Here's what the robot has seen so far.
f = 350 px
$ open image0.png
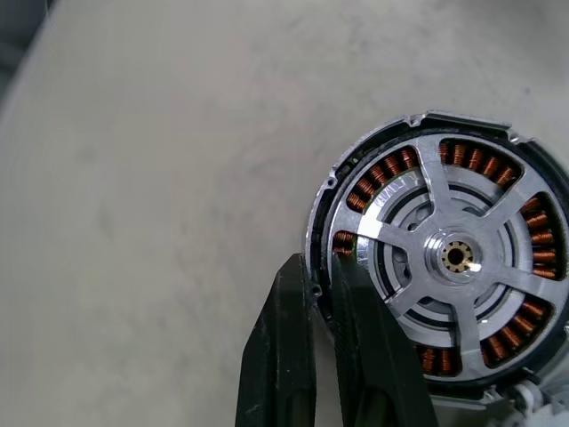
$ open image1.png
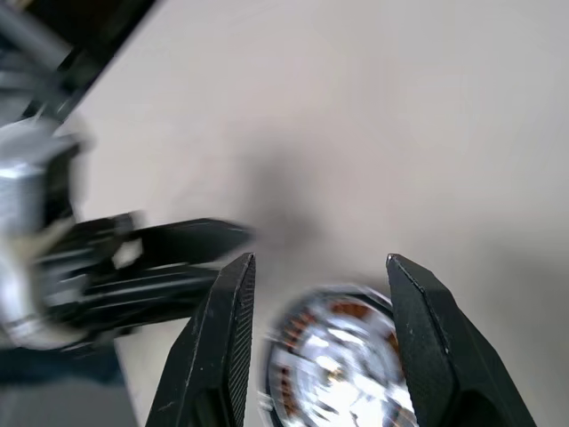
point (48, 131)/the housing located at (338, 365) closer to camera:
housing located at (338, 365)
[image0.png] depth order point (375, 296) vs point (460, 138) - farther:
point (460, 138)
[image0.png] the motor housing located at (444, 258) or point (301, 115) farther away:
point (301, 115)
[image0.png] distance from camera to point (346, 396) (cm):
7
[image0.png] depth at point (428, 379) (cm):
9
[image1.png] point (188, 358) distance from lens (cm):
6
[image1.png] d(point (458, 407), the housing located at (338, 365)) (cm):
9
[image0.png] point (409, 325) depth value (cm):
10
